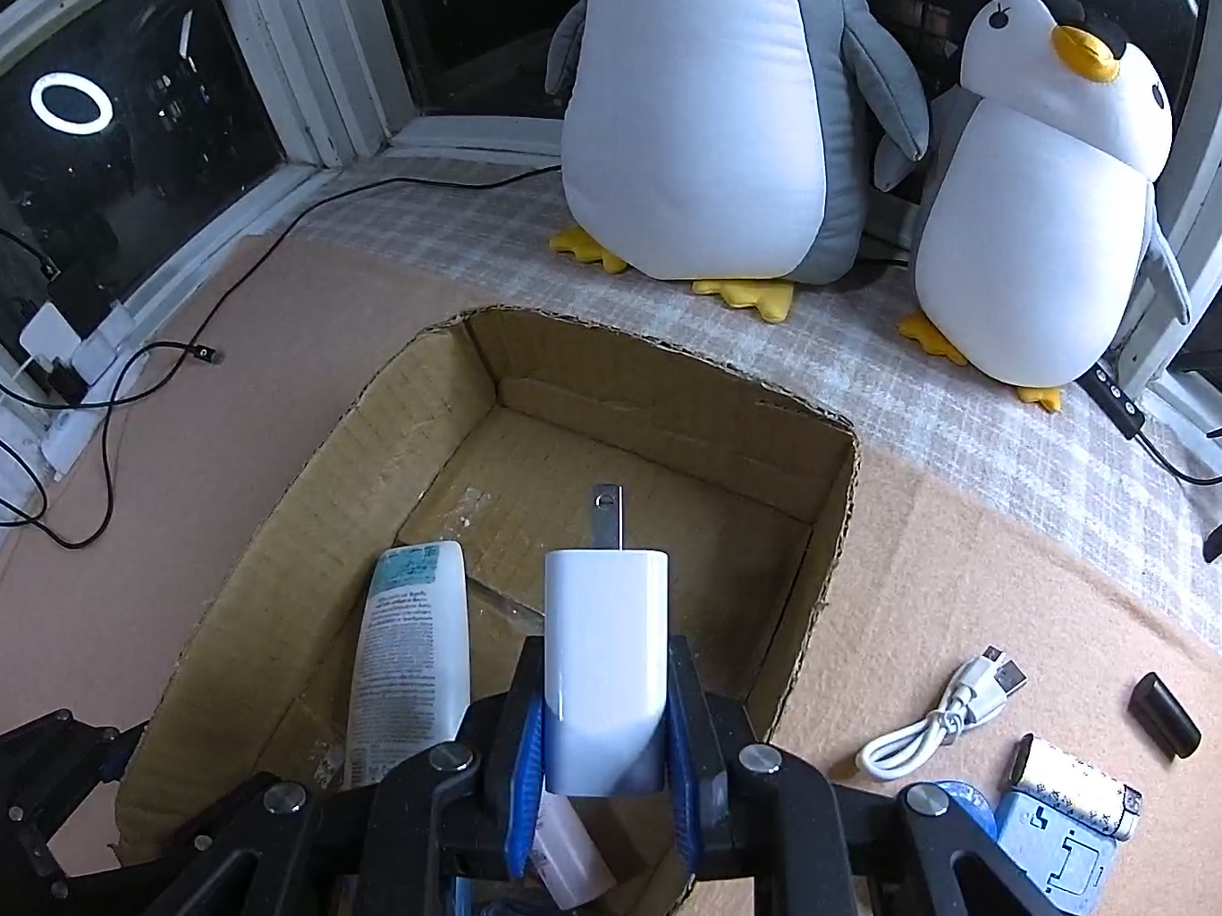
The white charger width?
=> 2.2 cm
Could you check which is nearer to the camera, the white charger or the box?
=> the white charger
